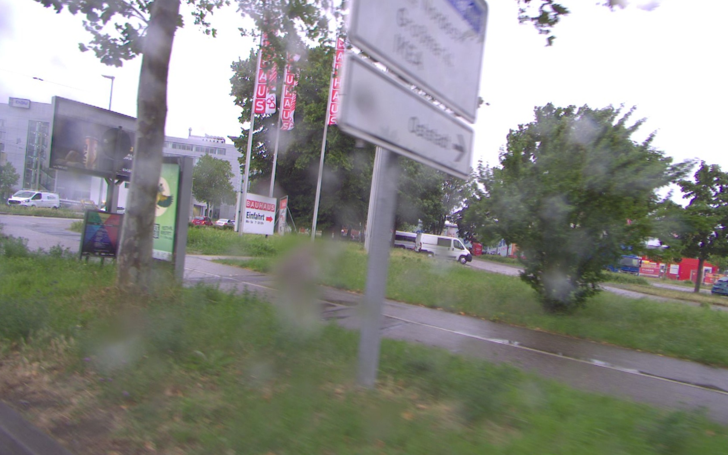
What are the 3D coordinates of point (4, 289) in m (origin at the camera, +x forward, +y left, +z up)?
(5.56, 4.51, -0.75)

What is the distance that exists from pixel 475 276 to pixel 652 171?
803cm

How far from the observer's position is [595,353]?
6.76 meters

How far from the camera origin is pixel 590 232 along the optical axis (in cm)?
860

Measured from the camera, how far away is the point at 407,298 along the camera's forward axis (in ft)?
33.3

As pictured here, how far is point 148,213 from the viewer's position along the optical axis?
217 inches

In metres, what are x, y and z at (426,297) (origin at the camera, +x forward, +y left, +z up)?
(10.33, -1.54, -1.66)

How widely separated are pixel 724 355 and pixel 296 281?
929cm

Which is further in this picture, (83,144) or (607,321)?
(83,144)

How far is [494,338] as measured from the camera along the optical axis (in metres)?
7.12

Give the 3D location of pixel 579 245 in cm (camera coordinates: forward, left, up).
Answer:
(929, -482, -39)

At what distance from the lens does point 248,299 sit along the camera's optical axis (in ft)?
18.6

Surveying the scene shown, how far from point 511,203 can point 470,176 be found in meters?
5.46

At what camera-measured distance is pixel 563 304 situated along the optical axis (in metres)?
9.89

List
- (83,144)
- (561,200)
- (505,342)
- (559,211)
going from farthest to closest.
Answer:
(83,144) > (561,200) > (559,211) > (505,342)

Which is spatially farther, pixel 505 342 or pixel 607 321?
pixel 607 321

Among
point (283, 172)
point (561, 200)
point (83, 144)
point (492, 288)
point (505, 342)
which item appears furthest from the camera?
point (283, 172)

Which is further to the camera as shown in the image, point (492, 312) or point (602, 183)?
point (492, 312)

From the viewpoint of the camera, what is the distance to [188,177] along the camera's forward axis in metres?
7.88

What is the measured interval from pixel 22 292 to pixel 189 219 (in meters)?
2.80

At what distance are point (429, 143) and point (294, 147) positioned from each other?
4305 centimetres

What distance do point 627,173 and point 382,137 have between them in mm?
6854

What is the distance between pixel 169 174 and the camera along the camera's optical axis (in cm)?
803
